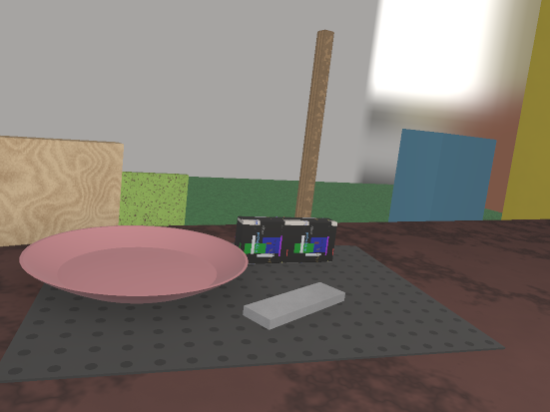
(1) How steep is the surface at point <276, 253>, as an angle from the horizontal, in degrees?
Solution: 90
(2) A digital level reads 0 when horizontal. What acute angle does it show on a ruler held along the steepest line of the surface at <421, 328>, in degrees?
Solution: 0
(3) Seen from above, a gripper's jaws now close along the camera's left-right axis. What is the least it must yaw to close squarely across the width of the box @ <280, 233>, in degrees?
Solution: 67
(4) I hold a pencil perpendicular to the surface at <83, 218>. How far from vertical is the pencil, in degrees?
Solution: 90
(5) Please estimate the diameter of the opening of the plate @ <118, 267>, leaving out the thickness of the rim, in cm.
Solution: 19
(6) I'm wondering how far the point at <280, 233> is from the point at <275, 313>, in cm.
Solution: 15
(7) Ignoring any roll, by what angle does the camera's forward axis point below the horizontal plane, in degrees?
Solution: 11
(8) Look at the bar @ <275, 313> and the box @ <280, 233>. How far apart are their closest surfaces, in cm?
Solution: 8
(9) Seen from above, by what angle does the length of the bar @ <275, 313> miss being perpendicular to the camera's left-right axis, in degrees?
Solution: 43
